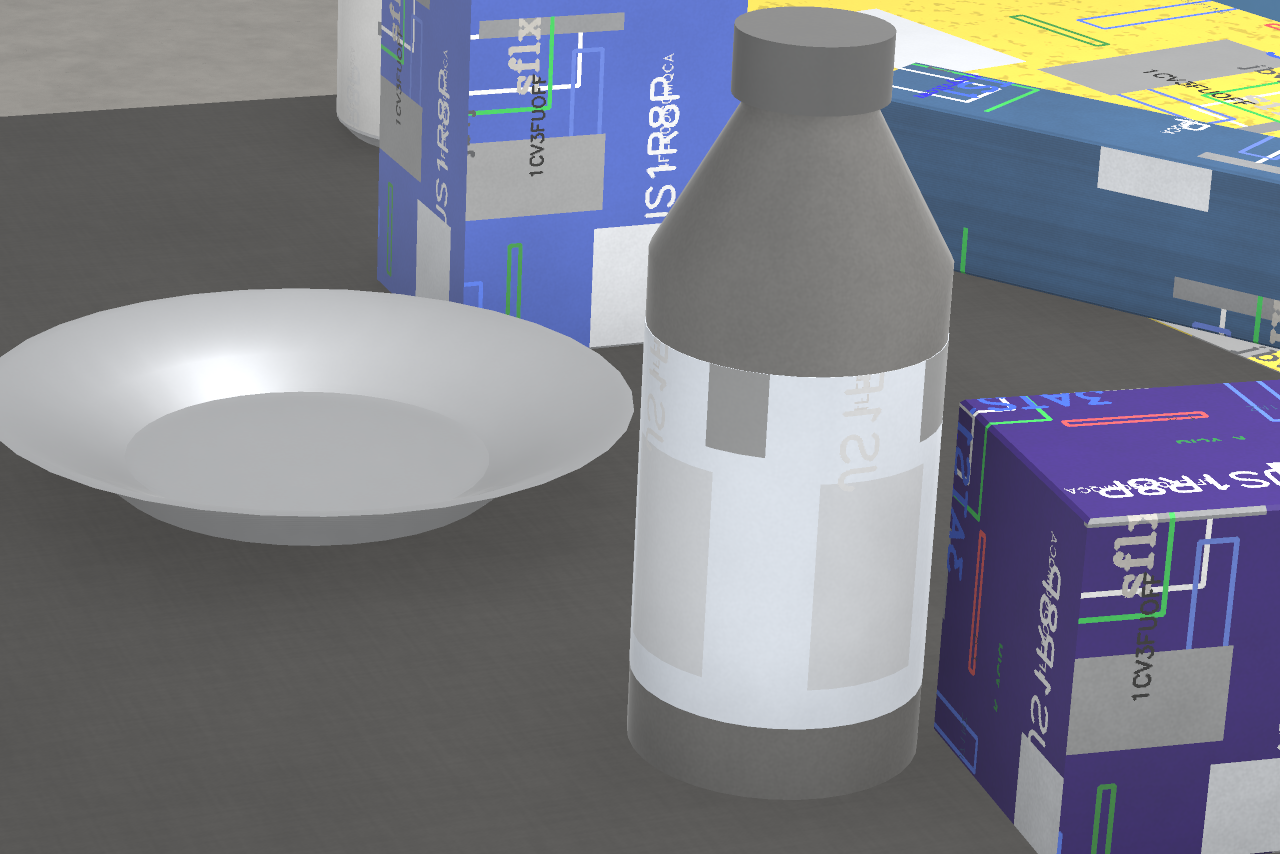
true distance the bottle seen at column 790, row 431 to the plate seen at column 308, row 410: 22.9 cm
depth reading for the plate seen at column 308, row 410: 86.0 cm
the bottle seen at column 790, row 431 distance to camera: 65.8 cm
